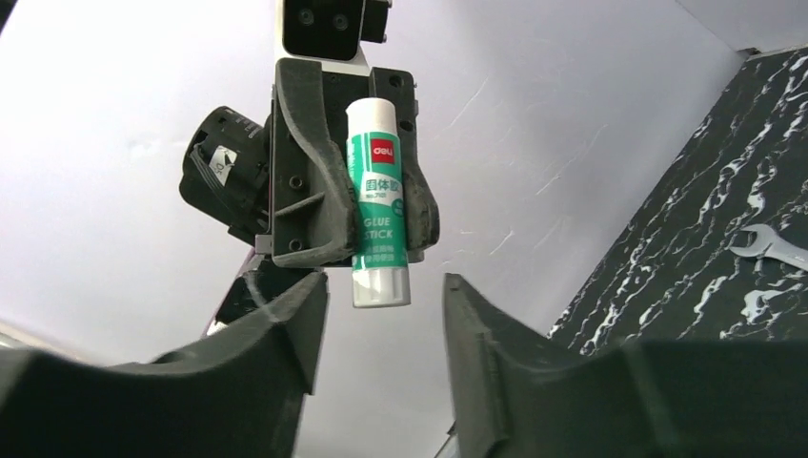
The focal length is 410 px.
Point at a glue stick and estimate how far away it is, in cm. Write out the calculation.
Location: (374, 148)
Endpoints: (370, 98), (382, 306)
Apparent span = √((382 - 370)² + (306 - 98)²) = 208 px
Real span ≈ 7.3 cm
Depth = focal length × real span / apparent span = 410 × 7.3 / 208 = 14.4 cm
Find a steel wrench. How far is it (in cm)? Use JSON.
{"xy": [770, 247], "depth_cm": 43.7}
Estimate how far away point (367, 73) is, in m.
0.23
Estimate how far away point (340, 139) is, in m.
0.21
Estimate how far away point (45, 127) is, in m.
0.61
